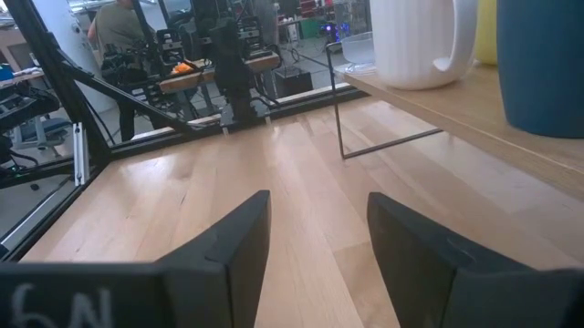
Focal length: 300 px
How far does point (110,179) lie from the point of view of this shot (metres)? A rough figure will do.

About 0.62 m.

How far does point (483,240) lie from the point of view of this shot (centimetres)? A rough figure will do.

Maybe 28 cm.

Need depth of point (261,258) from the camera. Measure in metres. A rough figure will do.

I'd say 0.09 m.

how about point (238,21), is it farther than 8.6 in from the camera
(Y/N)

Y

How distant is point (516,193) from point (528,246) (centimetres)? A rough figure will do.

Around 8 cm, point to point.

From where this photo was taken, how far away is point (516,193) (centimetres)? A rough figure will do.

The depth is 33 cm.

